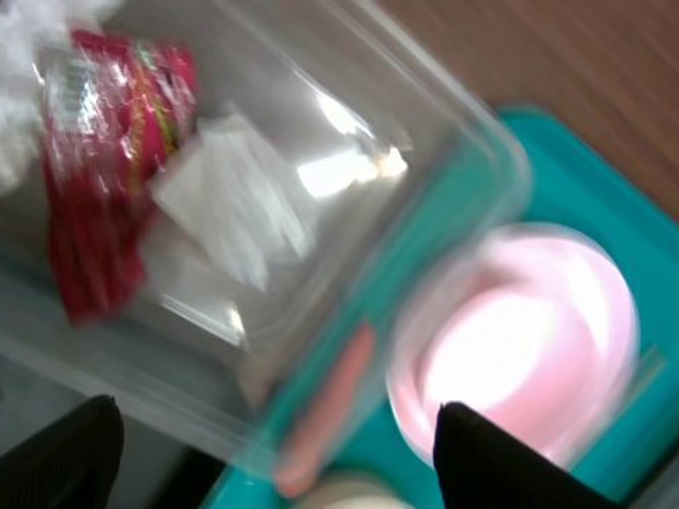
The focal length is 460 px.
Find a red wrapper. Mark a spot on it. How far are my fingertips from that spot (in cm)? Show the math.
Where the fingertips would meet: at (275, 418), depth: about 9.5 cm
Red wrapper: at (123, 85), depth: about 21.8 cm
Ahead = object depth - fingertip depth = 21.8 - 9.5 = 12.3 cm
Right of the fingertips: about -7.3 cm
Down from the fingertips: about -11.5 cm
Distance = sqrt(ahead^2 + right^2 + down^2) = sqrt(12.3^2 + (-7.3)^2 + (-11.5)^2) = 18.4 cm
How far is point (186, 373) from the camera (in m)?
0.297
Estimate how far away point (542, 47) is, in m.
0.284
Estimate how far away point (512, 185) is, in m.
0.302
